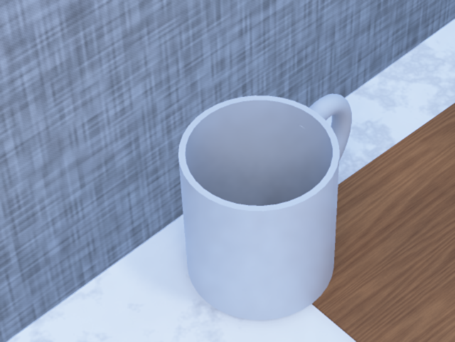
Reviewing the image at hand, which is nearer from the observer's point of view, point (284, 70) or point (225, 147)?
point (225, 147)

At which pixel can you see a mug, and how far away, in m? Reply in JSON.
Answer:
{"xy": [262, 170], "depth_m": 0.624}

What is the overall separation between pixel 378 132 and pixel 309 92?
0.363 m

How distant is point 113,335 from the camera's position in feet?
1.954

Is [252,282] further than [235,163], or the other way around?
[235,163]

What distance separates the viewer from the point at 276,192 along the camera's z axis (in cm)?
63.3

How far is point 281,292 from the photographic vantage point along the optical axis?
0.585 m

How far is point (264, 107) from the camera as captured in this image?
593 mm

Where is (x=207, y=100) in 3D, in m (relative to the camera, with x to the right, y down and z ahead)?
(-0.015, -0.052, 0.946)

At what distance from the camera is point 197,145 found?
58.9 centimetres

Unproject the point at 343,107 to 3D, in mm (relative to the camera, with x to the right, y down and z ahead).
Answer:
(56, -31, 610)

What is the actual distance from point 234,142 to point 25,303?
36.1 centimetres

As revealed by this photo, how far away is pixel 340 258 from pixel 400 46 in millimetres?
522

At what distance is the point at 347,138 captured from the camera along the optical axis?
631mm

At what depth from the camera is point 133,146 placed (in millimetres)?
909

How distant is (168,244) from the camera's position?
633 mm

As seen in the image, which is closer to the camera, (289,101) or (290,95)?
(289,101)

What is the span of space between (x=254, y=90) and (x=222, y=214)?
1.450 ft
